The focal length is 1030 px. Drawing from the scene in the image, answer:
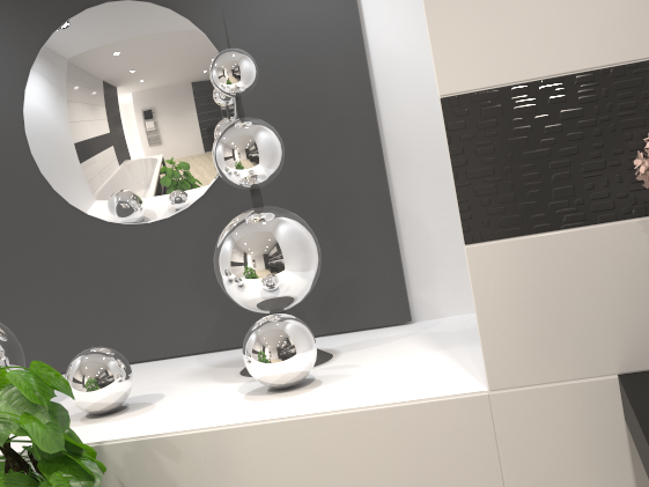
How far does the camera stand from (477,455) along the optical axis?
6.39 feet

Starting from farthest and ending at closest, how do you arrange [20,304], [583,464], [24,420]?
[20,304] > [583,464] > [24,420]

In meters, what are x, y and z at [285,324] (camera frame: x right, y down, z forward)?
(-0.08, 0.17, 2.21)

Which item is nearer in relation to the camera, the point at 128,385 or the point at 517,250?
the point at 517,250

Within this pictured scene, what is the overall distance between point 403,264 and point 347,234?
6.8 inches

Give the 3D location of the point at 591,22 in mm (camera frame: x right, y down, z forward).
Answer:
(479, -396, 1821)

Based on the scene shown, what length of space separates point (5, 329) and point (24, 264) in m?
0.50

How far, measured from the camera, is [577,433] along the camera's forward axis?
1909 millimetres

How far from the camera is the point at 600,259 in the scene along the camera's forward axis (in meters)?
1.87

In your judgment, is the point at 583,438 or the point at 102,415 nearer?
the point at 583,438

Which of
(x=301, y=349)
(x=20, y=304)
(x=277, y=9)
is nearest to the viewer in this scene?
(x=301, y=349)

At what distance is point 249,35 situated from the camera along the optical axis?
9.07 ft

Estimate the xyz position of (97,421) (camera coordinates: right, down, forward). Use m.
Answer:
(-0.50, 0.39, 2.27)

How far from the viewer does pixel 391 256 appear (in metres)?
2.76

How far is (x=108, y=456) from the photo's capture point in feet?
6.83

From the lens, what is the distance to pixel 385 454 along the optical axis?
1.98 m

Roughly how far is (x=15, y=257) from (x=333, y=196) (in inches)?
37.1

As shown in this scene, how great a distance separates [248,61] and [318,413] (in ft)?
2.93

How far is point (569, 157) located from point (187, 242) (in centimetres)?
131

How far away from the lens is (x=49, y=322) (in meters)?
2.96

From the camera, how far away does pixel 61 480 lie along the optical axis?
71.2 inches

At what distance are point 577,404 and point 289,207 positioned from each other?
3.71 feet

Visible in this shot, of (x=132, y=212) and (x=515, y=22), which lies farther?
(x=132, y=212)
